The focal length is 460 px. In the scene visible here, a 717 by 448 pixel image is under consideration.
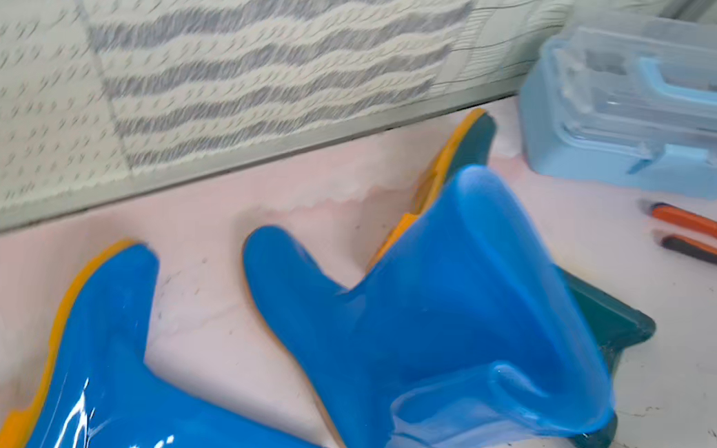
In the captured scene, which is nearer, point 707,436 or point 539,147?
point 707,436

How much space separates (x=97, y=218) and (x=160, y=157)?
0.325 feet

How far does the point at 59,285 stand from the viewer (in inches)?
17.02

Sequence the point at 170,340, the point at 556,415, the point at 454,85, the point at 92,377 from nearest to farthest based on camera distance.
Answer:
the point at 556,415
the point at 92,377
the point at 170,340
the point at 454,85

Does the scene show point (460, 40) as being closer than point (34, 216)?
No

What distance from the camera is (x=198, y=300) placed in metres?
0.47

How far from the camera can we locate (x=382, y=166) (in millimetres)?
600

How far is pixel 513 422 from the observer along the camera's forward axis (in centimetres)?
22.9

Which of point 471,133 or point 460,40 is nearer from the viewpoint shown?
point 471,133

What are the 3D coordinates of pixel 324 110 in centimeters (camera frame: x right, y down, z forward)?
(-4.7, -13.3, 59.5)

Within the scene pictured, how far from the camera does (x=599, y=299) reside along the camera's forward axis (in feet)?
1.76

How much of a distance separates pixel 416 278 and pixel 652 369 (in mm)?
392

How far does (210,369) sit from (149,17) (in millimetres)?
309

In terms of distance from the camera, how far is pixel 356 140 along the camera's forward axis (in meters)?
0.61

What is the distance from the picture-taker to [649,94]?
575 mm

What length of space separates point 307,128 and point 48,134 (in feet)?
1.00

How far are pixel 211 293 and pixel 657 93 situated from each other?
0.51 meters

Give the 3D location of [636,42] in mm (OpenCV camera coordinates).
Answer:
(298, -187, 608)

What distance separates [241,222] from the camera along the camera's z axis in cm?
51.6

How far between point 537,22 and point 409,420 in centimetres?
53.3

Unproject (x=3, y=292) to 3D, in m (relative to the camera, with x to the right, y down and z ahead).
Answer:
(-0.367, 0.066, 0.414)

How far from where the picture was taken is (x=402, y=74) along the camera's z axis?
0.61 meters

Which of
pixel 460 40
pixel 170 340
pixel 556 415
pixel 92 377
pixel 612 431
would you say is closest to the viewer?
pixel 556 415
